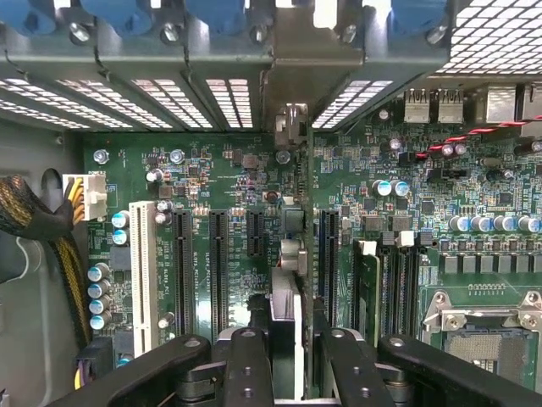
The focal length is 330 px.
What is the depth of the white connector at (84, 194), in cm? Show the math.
Physical size ≈ 2.2 cm
Opposite edges: (84, 174), (84, 220)
Size in pixels = 220 − 174 = 46 px
Depth = focal length × physical size ÷ size in pixels = 330 × 2.2 ÷ 46 = 15.8 cm
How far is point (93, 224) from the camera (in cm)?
18.5
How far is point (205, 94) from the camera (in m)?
0.11
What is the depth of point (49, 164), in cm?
16.4
